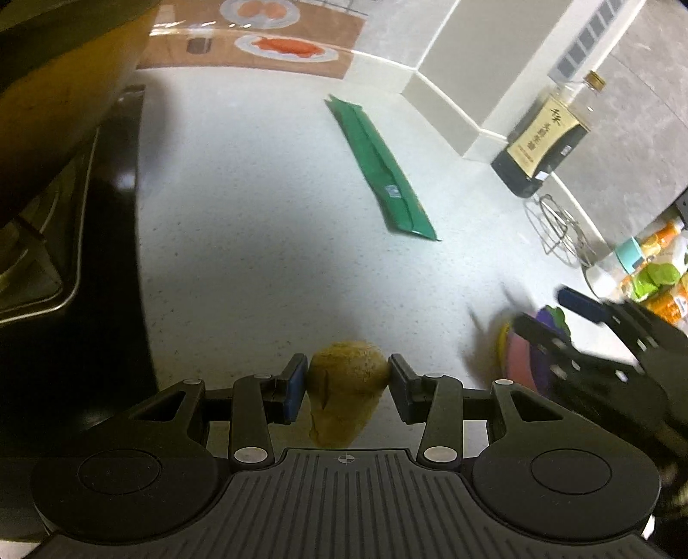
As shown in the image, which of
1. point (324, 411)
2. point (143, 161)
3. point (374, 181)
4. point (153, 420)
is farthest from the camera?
point (374, 181)

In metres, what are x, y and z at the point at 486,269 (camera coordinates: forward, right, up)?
(0.320, 0.149, 0.015)

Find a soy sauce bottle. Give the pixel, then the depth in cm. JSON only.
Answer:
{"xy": [541, 145], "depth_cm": 41.0}

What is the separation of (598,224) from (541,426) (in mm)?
589

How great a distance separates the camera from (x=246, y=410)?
7.8 centimetres

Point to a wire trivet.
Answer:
[558,232]

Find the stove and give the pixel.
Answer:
(64, 257)

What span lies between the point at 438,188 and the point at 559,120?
258 mm

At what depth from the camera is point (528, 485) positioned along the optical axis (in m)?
0.046

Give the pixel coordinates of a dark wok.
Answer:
(56, 85)

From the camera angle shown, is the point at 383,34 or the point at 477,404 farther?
the point at 383,34

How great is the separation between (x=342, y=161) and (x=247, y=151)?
0.102m

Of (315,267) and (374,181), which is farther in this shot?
(374,181)

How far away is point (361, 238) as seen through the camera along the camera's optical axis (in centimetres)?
26.9

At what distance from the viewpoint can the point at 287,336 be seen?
195 millimetres

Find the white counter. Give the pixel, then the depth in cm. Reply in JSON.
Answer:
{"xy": [258, 257], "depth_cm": 21.7}

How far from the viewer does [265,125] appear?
0.307 meters

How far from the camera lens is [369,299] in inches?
9.30

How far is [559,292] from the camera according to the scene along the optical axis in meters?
0.234

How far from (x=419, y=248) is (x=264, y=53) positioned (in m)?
0.360

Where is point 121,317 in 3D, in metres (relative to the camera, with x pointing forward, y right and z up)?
(0.150, -0.129, -0.019)

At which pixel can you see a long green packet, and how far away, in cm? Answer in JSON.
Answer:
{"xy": [381, 172], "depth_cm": 31.6}

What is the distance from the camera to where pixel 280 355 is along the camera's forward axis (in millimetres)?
186
